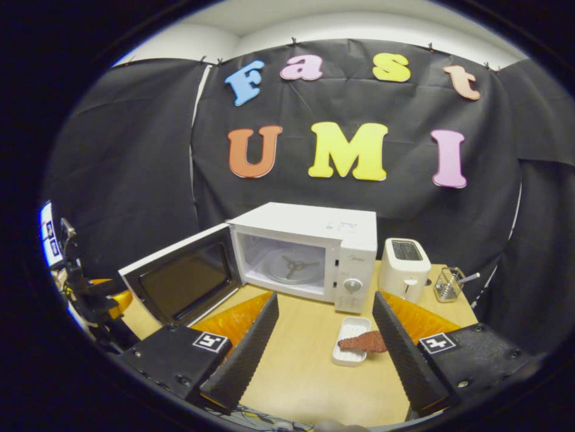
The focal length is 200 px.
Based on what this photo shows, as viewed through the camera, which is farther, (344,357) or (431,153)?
(431,153)

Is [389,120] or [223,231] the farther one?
[389,120]

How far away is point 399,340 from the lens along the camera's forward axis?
0.226 feet

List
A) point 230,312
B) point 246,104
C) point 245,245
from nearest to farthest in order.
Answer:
point 230,312 → point 245,245 → point 246,104

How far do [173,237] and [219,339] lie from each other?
3.695 ft

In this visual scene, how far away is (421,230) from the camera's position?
72.2cm

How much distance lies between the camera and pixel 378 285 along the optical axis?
55.9 centimetres

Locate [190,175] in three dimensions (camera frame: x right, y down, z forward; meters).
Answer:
(-0.637, -0.291, 1.098)

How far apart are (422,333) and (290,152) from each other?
0.936 metres

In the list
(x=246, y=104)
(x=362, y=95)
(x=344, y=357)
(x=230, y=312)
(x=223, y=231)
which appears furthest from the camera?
(x=246, y=104)

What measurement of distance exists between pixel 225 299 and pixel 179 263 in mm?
214

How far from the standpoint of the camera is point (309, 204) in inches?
36.48

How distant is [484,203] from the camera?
53.7cm

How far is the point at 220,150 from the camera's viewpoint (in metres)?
1.043

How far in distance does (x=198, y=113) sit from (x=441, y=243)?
5.515 ft

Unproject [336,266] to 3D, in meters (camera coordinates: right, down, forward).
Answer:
(0.118, 0.141, 0.445)

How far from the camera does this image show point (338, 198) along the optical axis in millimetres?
869

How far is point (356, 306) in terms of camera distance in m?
0.423

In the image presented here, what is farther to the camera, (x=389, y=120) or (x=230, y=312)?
(x=389, y=120)

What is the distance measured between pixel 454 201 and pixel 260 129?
41.40 inches

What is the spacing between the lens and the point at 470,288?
635 mm

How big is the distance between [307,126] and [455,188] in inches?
30.90

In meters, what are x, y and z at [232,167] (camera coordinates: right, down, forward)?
(-0.325, -0.310, 1.039)
